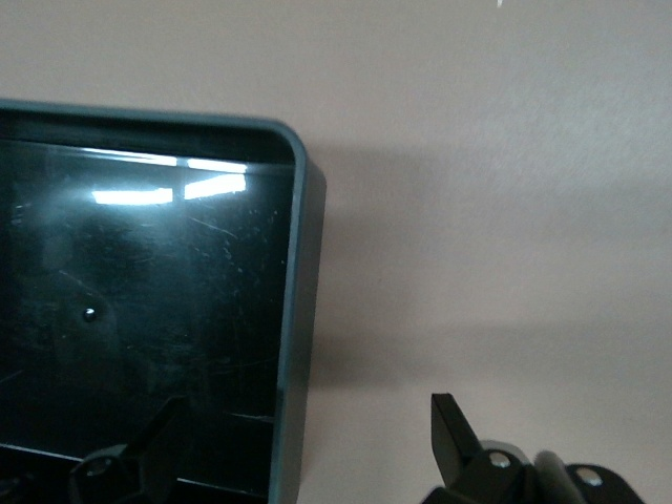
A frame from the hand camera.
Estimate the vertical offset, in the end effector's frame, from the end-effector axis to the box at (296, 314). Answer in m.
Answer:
up: 0.032
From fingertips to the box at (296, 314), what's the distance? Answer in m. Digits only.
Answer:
0.037
